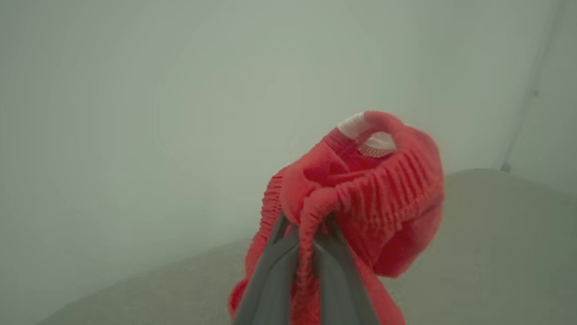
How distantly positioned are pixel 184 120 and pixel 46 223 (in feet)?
0.810

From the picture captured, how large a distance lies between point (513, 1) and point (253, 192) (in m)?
0.782

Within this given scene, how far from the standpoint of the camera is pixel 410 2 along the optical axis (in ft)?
1.676

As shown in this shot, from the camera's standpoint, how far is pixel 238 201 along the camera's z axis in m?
0.529

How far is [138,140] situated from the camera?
40.2 centimetres

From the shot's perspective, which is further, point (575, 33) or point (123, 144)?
point (575, 33)

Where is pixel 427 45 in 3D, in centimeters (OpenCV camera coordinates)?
(30.8, -26.1, 57.8)

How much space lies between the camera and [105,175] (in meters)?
0.399

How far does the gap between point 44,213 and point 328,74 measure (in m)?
0.501

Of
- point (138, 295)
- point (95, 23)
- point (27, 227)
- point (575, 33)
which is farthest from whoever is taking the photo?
point (575, 33)

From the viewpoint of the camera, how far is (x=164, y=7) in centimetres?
35.3

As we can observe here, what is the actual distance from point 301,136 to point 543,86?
80.3 centimetres

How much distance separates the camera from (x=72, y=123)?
0.355 m

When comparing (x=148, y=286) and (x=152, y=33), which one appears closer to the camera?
(x=148, y=286)

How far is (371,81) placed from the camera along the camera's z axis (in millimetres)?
550

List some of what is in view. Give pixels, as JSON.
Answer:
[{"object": "seat", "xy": [494, 249]}, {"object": "bunched red garment", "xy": [382, 195]}]

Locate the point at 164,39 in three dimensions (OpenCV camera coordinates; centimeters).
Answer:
(-16.5, -16.4, 36.6)

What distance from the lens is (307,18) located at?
0.444m
